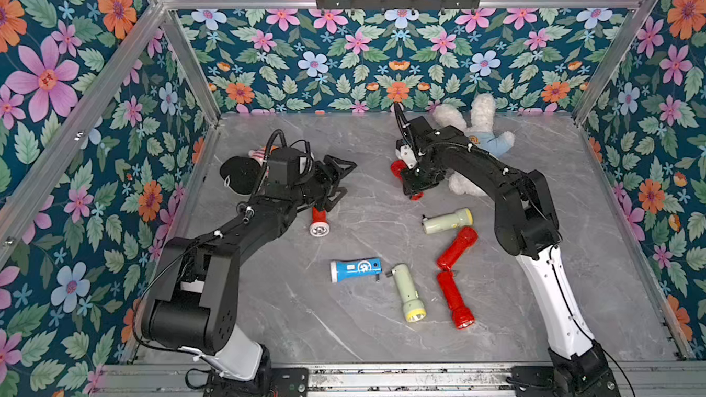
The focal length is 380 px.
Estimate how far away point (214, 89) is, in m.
1.19
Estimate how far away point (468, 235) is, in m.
0.93
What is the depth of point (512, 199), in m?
0.63
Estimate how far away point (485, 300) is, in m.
0.86
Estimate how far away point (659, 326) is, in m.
0.84
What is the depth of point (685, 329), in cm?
85.5
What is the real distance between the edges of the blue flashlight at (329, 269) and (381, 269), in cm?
12.0
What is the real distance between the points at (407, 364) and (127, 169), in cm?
74.9
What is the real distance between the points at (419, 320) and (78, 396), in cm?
66.9
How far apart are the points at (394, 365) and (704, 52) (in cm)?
91.1
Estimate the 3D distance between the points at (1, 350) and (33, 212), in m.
0.21
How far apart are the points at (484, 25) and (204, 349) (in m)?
0.94
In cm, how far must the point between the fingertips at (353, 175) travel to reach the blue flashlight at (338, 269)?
21.5
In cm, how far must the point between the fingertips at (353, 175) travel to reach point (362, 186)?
16.0
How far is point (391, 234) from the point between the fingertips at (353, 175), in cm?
19.2
